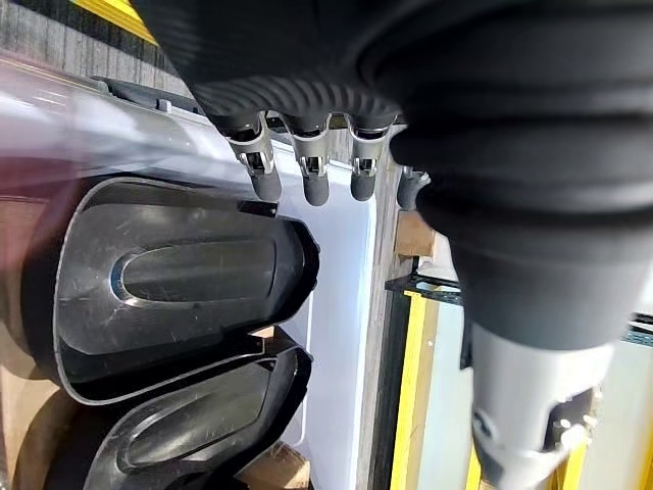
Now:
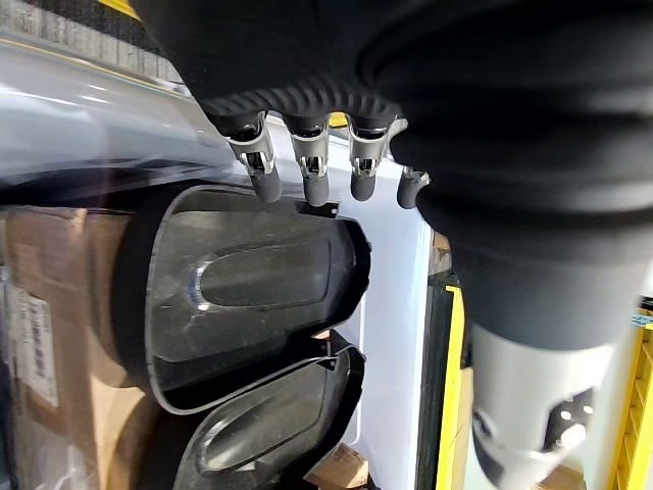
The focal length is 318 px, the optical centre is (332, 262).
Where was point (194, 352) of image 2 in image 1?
[116, 346]
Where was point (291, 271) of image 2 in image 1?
[230, 268]
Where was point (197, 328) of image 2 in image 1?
[119, 321]
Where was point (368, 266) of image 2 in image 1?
[317, 268]
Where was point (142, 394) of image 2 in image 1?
[56, 387]
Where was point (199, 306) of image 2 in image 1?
[123, 300]
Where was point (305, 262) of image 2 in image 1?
[247, 261]
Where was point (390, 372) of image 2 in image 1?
[335, 371]
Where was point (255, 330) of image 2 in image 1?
[188, 326]
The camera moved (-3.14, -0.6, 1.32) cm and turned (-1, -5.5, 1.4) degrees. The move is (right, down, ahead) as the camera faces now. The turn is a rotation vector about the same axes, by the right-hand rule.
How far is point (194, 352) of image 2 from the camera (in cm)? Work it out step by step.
Match in image 1: (116, 346)
Lens distortion: small
With the camera's turn undone = (116, 346) rotated by (1, 5.5, -1.4) degrees = (161, 340)
Disparity in x = 161 - 194 = -33 px
Pixels from centre = 161 - 332 = -171 px
Depth = (focal length * move right - pixels from centre * move ahead) / disparity = (318 * (-3.14) - (-171) * 1.32) / (-33) = (-998.52 - (-225.72)) / (-33) = -772.8 / (-33) = 23.4 cm
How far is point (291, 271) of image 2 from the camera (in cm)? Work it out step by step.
Match in image 1: (230, 268)
Lens distortion: small
With the camera's turn undone = (230, 268) rotated by (1, 5.5, -1.4) degrees = (263, 264)
Disparity in x = 263 - 291 = -28 px
Pixels from centre = 263 - 332 = -69 px
Depth = (focal length * move right - pixels from centre * move ahead) / disparity = (318 * (-3.14) - (-69) * 1.32) / (-28) = (-998.52 - (-91.08)) / (-28) = -907.44 / (-28) = 32.4 cm
